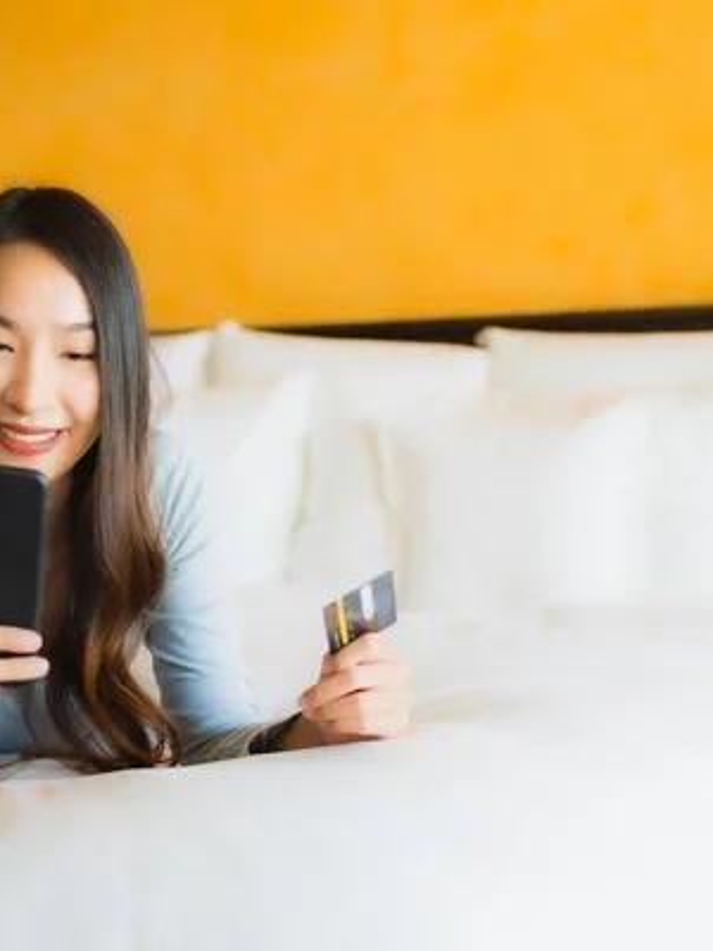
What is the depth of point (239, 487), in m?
2.082
